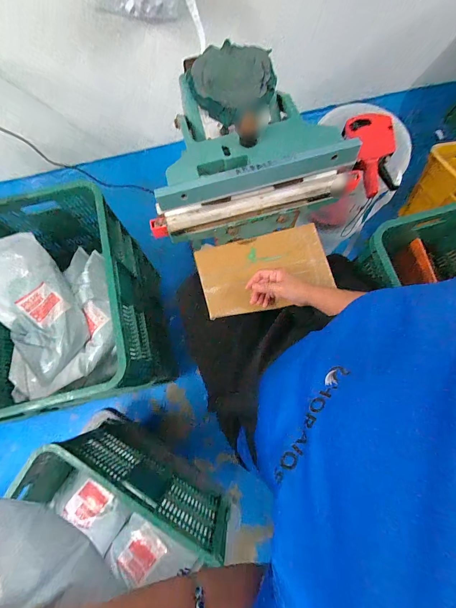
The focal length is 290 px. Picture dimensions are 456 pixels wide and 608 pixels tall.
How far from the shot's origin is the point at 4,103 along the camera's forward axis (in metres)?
1.003

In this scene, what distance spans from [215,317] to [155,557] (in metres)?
0.713

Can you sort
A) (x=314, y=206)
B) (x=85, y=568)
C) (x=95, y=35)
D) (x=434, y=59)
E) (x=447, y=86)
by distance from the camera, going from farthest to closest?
(x=447, y=86) > (x=434, y=59) > (x=95, y=35) > (x=314, y=206) > (x=85, y=568)

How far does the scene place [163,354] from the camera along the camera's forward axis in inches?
46.50

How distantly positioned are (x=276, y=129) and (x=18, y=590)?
2.163 feet

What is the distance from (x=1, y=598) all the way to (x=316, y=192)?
65.9 cm

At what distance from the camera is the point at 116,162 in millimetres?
1310

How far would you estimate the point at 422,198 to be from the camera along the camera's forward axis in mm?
1070

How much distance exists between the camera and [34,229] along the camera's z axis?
825 mm

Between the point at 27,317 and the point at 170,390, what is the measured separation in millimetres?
581

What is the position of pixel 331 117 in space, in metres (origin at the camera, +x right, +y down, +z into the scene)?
(0.297, -0.534, 0.821)

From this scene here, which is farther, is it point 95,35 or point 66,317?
point 95,35

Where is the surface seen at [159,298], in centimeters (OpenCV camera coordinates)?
(-29.7, -2.3, 125.5)

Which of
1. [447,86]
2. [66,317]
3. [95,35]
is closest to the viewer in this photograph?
[66,317]

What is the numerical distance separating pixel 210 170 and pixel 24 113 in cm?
101.6

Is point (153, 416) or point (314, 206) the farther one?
point (153, 416)

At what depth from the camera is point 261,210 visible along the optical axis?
56.9 centimetres

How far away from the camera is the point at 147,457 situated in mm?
866

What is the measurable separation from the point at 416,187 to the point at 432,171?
6.5cm

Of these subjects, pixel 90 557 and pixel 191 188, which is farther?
pixel 191 188

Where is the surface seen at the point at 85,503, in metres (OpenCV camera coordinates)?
(-0.409, 0.573, 0.826)

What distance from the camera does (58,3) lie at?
784 millimetres

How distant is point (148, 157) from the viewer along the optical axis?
1.309 m
